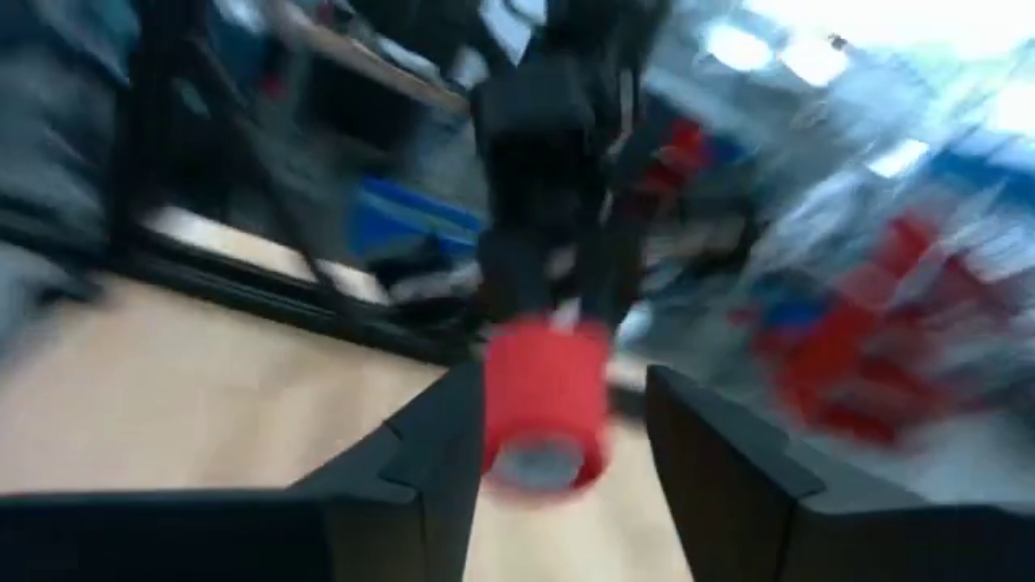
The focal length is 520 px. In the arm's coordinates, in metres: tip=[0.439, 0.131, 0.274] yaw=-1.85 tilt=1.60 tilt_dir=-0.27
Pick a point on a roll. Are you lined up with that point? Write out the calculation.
Roll: pixel (542, 404)
Going straight down, the gripper lands: below the image
Gap right in the image ≈ 0.012 m
Gap up in the image ≈ 0.052 m
Image right, in the arm's axes = (cos(yaw), sin(yaw)) = (cos(-1.85), sin(-1.85)) = (-0.276, -0.961)
Image up, in the arm's axes = (-sin(yaw), cos(yaw)) = (0.961, -0.276)
Move = gap right × image right + gap up × image up = 0.012 × (-0.276, -0.961) + 0.052 × (0.961, -0.276) = (0.047, -0.026) m
Target = tip + move = (0.439, 0.131) + (0.047, -0.026) = (0.486, 0.105) m
Distance to move = √(0.047² + (-0.026)²) = 0.054 m
Lined up (within 0.02 m)? 0.054 ≥ 0.02, so no
